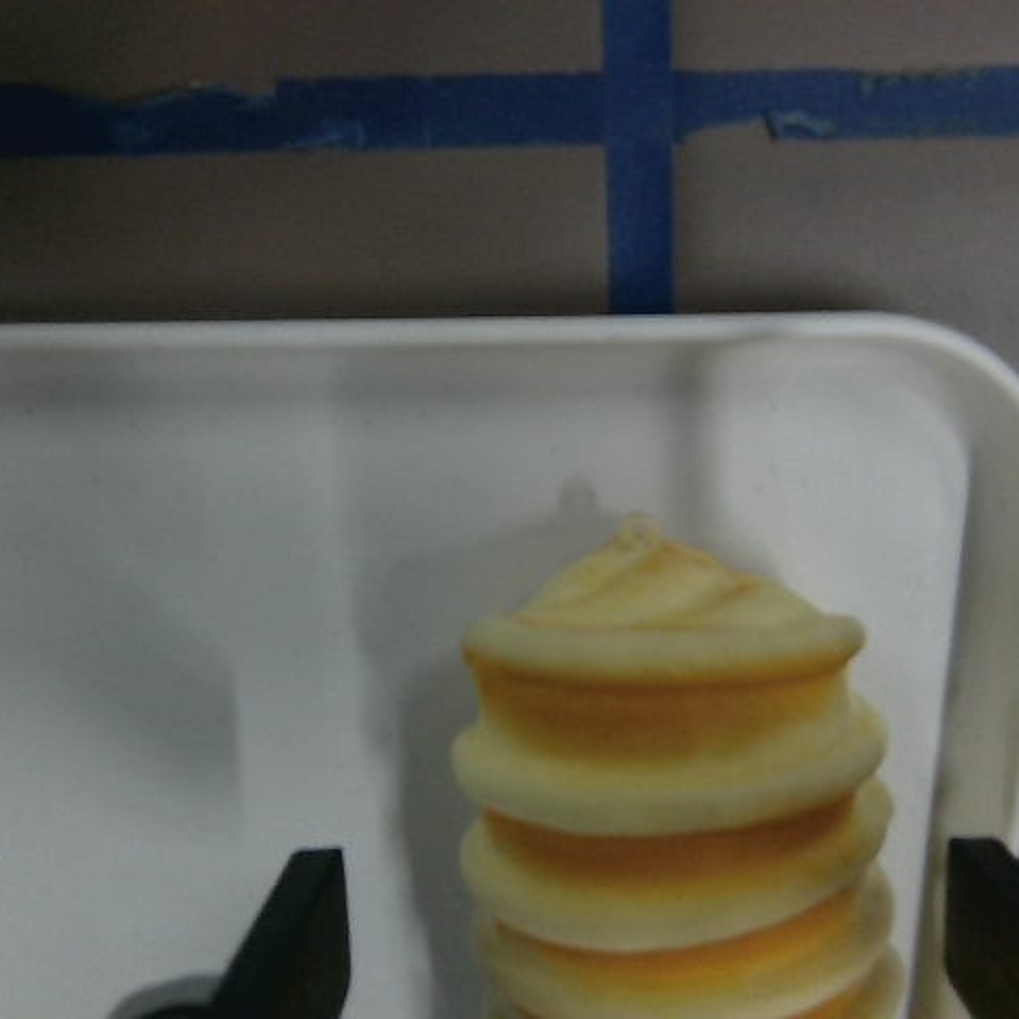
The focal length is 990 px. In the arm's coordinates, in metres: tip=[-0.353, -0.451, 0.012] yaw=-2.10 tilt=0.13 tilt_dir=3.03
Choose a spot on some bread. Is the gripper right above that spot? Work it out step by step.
Bread: pixel (661, 807)
Spot straight below the gripper: (639, 864)
Offset right in the image ≈ -0.001 m
Offset up in the image ≈ 0.025 m
Image right, in the arm's axes = (cos(yaw), sin(yaw)) = (cos(-2.10), sin(-2.10)) = (-0.505, -0.863)
Image up, in the arm's axes = (-sin(yaw), cos(yaw)) = (0.863, -0.505)
Move = offset right * image right + offset up * image up = -0.001 * (-0.505, -0.863) + 0.025 * (0.863, -0.505) = (0.022, -0.012) m
New position = tip + move = (-0.353, -0.451) + (0.022, -0.012) = (-0.331, -0.463) m
Distance to move = sqrt(0.022^2 + (-0.012)^2) = 0.025 m
Lined up (within 0.02 m)? 0.025 >= 0.02, so no
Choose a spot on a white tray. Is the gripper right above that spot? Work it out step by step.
White tray: pixel (139, 533)
Spot straight below the gripper: (639, 864)
Offset right in the image ≈ -0.078 m
Offset up in the image ≈ 0.055 m
Image right, in the arm's axes = (cos(yaw), sin(yaw)) = (cos(-2.10), sin(-2.10)) = (-0.505, -0.863)
Image up, in the arm's axes = (-sin(yaw), cos(yaw)) = (0.863, -0.505)
Move = offset right * image right + offset up * image up = -0.078 * (-0.505, -0.863) + 0.055 * (0.863, -0.505) = (0.087, 0.040) m
New position = tip + move = (-0.353, -0.451) + (0.087, 0.040) = (-0.266, -0.411) m
Distance to move = sqrt(0.087^2 + 0.040^2) = 0.096 m
Lined up (within 0.02 m)? 0.096 >= 0.02, so no
